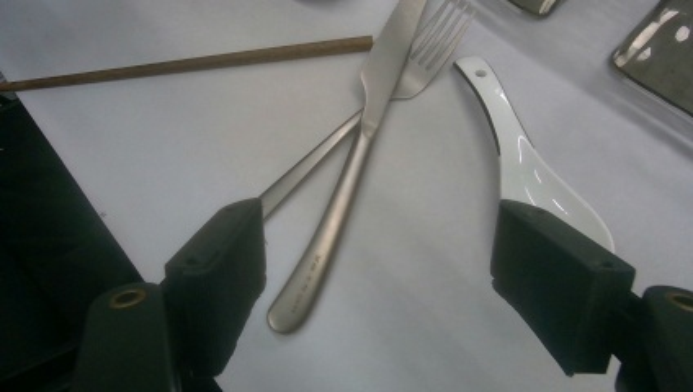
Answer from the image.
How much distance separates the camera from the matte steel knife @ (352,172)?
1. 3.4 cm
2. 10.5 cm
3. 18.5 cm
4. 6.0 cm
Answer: 3.
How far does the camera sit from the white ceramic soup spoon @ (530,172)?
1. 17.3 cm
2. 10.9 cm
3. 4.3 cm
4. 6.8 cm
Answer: 1.
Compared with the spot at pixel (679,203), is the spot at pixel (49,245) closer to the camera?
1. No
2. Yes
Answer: 1.
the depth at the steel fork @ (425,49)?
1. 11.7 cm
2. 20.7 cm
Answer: 2.
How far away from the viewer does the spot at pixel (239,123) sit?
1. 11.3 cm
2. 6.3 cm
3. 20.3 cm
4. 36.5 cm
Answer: 3.
